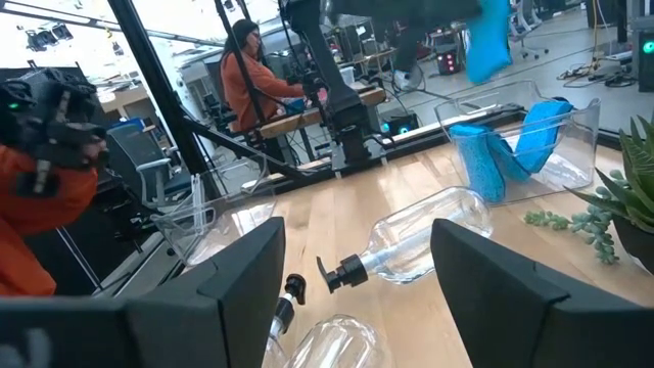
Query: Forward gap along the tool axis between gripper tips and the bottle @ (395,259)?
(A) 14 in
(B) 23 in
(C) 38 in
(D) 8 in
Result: D
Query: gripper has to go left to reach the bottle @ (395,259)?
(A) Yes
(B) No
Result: B
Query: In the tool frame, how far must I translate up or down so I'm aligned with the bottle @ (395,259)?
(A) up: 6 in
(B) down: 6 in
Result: B
